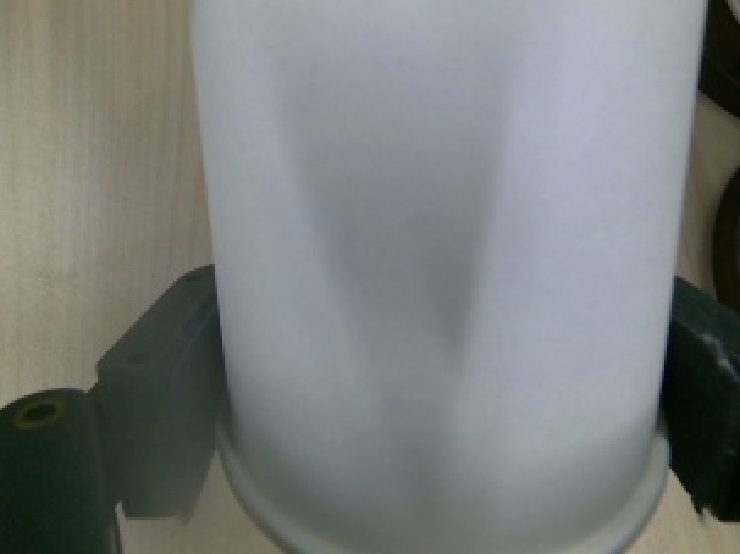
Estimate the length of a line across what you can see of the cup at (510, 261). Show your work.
Actual span ≈ 5.7 cm
Edge pixels: (213, 261), (675, 261)
Span in the image = 675 - 213 = 462 px
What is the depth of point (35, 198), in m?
0.150
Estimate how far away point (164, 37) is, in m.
0.164
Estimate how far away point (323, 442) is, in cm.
6.5
